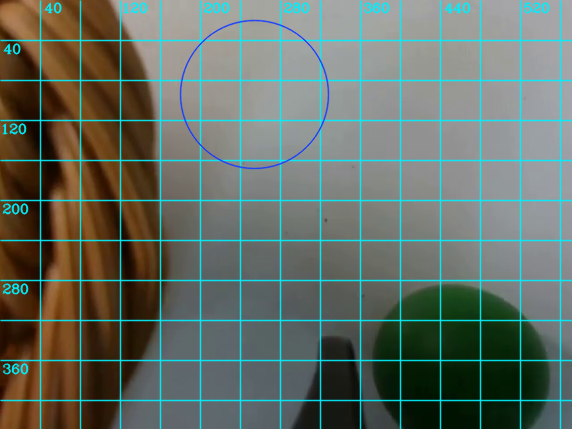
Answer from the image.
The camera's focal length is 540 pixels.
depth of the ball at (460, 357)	14 cm
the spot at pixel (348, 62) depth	18 cm
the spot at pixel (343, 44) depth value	18 cm
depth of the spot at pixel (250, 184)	18 cm
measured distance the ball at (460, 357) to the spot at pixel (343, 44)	10 cm
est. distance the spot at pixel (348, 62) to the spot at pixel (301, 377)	10 cm
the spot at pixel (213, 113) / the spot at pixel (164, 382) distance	9 cm
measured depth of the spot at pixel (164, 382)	18 cm
